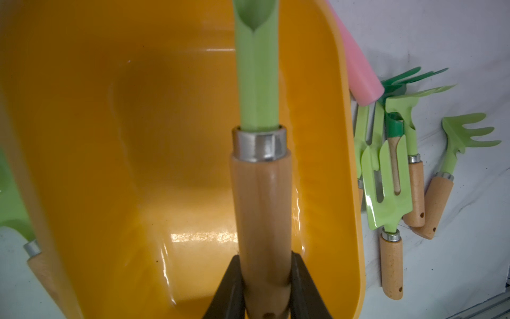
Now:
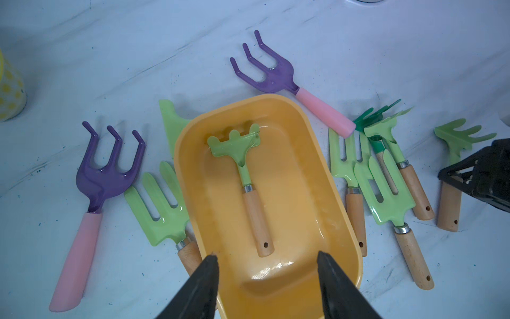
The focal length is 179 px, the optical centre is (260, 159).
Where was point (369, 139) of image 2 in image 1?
[386, 115]
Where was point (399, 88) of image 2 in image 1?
[432, 57]
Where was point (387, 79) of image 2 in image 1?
[425, 38]
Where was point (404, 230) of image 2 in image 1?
[394, 238]
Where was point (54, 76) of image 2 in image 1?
out of view
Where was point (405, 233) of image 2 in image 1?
[394, 242]
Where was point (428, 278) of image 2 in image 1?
[400, 289]
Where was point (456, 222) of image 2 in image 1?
[434, 229]
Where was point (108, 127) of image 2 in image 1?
out of view
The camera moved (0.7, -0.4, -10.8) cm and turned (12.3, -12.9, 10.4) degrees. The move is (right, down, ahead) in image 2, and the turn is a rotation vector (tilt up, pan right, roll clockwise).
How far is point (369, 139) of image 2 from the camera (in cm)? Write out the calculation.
Same point in image 1: (386, 115)
Lens distortion: small
Without the rotation = (386, 115) rotated by (-12.3, 12.9, -10.4) degrees = (441, 120)
Parallax in x = 441 - 369 = 72 px
Pixels from centre = 441 - 260 = 181 px
Depth = (focal length * move right - pixels from centre * move ahead) / parallax = (179 * 0.7 - 181 * (-10.8)) / 72 = (125.3 - (-1954.8)) / 72 = 2080.1 / 72 = 28.9 cm
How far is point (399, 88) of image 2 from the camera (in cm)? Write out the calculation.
Same point in image 1: (432, 57)
Lens distortion: small, but non-square pixels can throw off triangulation
Depth by eye ~ 31.1 cm
